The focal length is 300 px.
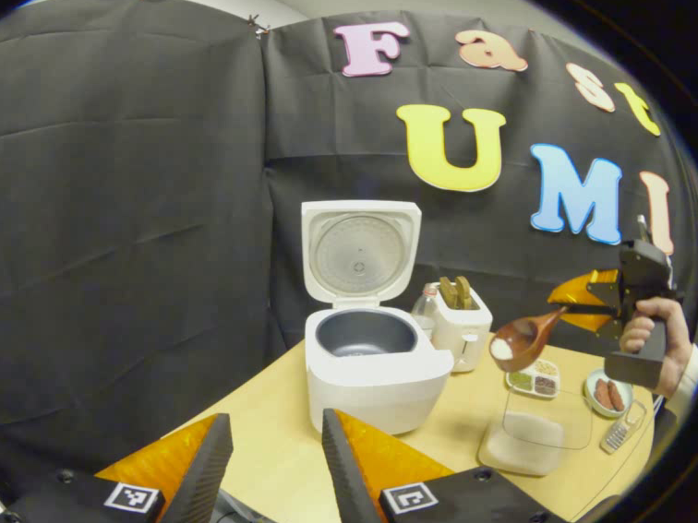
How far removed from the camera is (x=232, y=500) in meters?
0.295

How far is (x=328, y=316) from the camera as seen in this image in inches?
25.81

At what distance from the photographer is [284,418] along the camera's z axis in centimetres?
52.0

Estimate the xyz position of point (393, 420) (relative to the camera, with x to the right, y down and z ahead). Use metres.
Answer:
(0.096, 0.308, 0.445)

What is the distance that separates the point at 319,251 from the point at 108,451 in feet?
3.228

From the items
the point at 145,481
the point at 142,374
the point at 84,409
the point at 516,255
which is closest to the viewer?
the point at 145,481

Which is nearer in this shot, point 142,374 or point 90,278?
point 90,278

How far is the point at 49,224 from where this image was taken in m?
0.400

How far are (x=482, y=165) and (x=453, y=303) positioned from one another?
52.5cm

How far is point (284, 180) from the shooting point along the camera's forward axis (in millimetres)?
1124

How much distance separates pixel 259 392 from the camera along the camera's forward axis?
23.36 inches

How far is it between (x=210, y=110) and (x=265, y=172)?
391mm

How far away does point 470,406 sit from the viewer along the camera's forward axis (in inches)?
22.59

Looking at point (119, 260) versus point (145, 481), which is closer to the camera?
point (145, 481)

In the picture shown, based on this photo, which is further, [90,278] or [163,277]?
[163,277]

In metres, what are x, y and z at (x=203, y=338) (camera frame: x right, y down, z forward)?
(-0.500, 0.303, 0.899)

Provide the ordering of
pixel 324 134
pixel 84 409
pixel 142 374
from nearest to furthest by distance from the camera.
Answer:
pixel 84 409
pixel 142 374
pixel 324 134

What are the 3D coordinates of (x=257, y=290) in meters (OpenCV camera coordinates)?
(-0.370, 0.131, 1.140)

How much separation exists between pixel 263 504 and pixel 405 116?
3.980ft

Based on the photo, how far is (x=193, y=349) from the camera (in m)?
0.860

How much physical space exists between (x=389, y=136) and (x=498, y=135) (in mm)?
389

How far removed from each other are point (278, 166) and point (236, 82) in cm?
44.6

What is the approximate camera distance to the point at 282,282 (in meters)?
1.223
